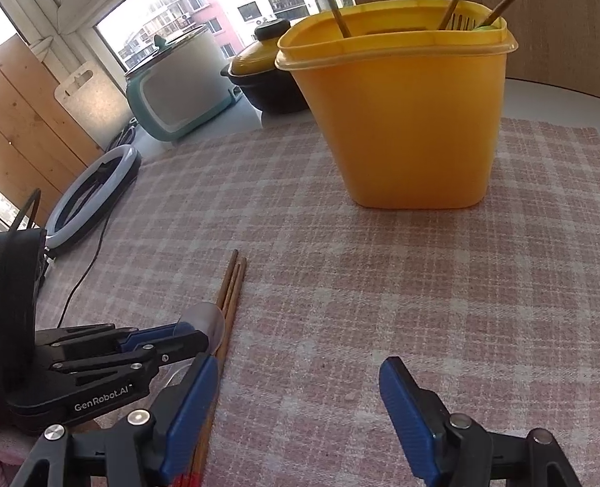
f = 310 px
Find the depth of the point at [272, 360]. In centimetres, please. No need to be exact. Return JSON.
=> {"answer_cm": 20}
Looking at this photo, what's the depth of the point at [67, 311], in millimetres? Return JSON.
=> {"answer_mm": 321}
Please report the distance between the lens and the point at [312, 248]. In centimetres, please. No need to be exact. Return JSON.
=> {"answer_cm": 24}
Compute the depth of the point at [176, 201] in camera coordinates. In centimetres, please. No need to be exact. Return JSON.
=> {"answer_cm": 36}
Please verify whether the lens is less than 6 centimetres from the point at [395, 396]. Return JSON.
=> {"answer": false}
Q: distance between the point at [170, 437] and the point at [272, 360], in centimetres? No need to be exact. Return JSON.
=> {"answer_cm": 14}
